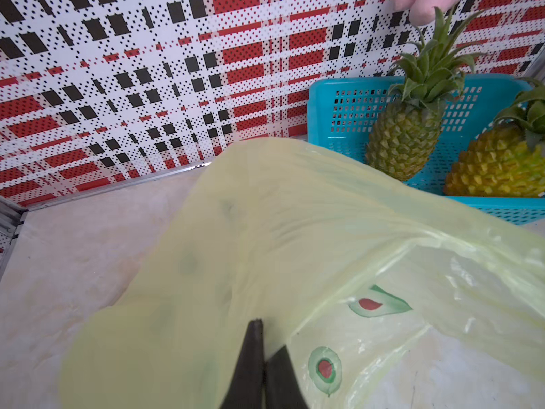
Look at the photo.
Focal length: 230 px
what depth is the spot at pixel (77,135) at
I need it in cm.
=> 39.2 centimeters.
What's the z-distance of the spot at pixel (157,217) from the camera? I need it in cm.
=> 41.2 centimeters.
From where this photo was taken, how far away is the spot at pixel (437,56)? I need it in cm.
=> 28.7 centimeters.
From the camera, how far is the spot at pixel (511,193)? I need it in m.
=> 0.311 meters.
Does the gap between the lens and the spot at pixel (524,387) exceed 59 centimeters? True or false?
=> False.
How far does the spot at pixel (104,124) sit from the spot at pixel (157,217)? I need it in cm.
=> 18.2 centimeters.
